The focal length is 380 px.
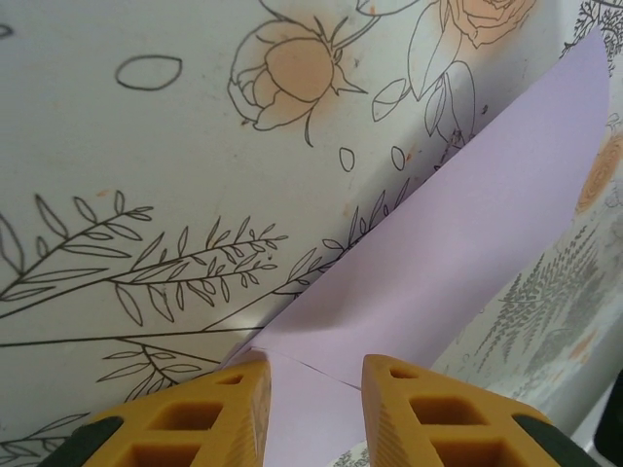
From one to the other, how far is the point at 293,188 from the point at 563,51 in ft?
0.31

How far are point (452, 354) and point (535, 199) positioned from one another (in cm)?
7.6

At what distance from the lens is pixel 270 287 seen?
82 millimetres

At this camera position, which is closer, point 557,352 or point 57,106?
point 57,106

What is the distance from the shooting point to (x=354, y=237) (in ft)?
0.30

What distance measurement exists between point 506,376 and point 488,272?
6.17 inches

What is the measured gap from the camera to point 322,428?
5.08 inches

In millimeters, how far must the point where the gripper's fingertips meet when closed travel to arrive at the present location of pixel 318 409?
34

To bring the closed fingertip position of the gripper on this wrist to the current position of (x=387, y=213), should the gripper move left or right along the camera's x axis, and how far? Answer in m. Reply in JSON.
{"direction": "right", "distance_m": 0.018}

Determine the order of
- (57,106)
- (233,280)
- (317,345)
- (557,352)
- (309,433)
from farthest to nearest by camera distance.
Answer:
(557,352)
(309,433)
(317,345)
(233,280)
(57,106)

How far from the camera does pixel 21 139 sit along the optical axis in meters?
0.04

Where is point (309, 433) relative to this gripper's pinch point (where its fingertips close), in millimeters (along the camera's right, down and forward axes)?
(-1, 30, 31)

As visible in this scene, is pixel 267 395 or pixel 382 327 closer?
pixel 267 395

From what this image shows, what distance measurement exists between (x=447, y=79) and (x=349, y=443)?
133 millimetres

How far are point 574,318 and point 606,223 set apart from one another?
0.13 metres

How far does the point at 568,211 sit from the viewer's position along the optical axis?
0.18m

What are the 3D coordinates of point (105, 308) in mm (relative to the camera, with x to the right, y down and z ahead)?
(-32, 12, 61)

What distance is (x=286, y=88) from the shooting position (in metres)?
0.06

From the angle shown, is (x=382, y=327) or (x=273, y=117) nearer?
(x=273, y=117)

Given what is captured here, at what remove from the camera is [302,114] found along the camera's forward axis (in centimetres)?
6.6

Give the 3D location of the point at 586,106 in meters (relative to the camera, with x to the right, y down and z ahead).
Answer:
(0.099, -0.045, 0.134)

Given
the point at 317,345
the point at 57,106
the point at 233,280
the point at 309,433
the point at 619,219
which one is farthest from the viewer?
the point at 619,219

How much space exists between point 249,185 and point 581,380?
2.360ft

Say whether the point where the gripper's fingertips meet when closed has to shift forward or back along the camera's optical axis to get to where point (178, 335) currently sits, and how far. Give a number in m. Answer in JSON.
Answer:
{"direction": "back", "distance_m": 0.021}

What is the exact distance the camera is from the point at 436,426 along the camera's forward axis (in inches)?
2.37

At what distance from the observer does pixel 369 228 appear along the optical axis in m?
0.09

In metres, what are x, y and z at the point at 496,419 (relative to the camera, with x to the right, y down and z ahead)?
(0.031, 0.030, 0.061)
